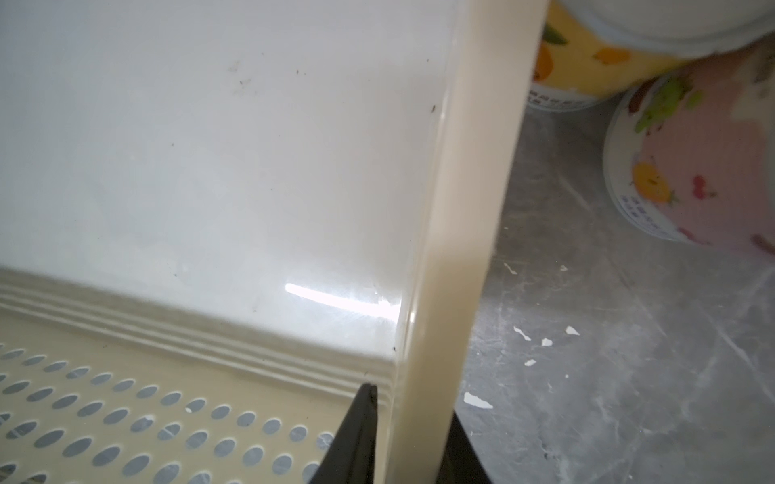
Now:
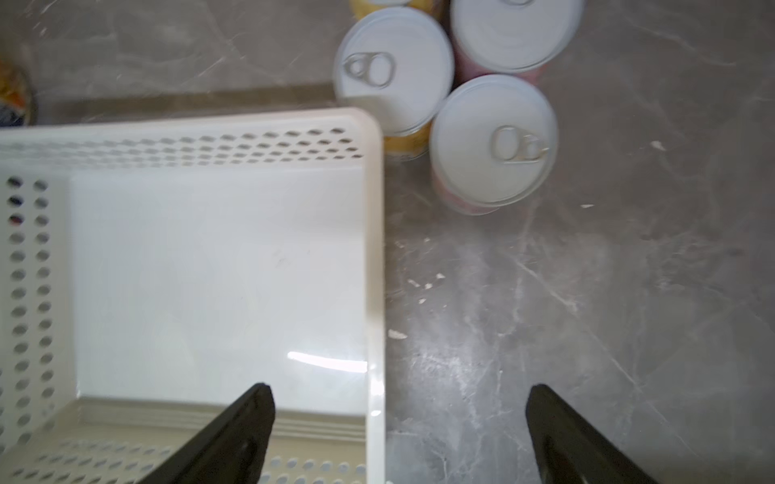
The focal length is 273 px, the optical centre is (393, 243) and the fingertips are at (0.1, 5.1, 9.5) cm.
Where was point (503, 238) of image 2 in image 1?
[711, 289]
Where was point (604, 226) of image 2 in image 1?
out of view
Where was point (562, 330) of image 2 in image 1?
[757, 443]
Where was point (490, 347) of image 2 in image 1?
[624, 443]
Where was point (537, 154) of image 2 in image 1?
out of view
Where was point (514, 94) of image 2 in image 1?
out of view
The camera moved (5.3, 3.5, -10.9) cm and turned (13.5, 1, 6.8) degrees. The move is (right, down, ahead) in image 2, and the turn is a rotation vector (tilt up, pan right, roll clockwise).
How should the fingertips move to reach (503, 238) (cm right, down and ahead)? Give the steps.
Same point in image 1: (711, 289)
Lens distortion: small
With the camera's turn undone = (711, 289) rotated by (-13.5, -1, -6.8) degrees = (723, 317)
Parallax in x = 723 − 503 = 220 px
Pixels from centre = 723 − 393 = 330 px
Depth = (focal length × move right − pixels from centre × move ahead) / parallax = (273 × 5.3 − 330 × (-10.9)) / 220 = (1446.9 − (-3597)) / 220 = 5043.9 / 220 = 22.9 cm
Right of the camera = (x − centre x) × depth / focal length = (503 − 393) × 22.9 / 273 = 9.2 cm
Down from the camera = (y − centre y) × depth / focal length = (238 − 243) × 22.9 / 273 = -0.4 cm
Offset = (right, down, depth) − fingertips = (9.2, -0.4, 22.9) − (0.1, 5.1, 9.5) = (9.1, -5.5, 13.4) cm
Between the fingers? no
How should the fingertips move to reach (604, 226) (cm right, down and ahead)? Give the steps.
Same point in image 1: out of view, so can't triangulate
Depth ≈ 22.1 cm
Right of the camera = (x − centre x) × depth / focal length = (604 − 393) × 22.1 / 273 = 17.1 cm
Down from the camera = (y − centre y) × depth / focal length = (226 − 243) × 22.1 / 273 = -1.4 cm
Offset = (right, down, depth) − fingertips = (17.1, -1.4, 22.1) − (0.1, 5.1, 9.5) = (17.0, -6.5, 12.6) cm
Between the fingers? no
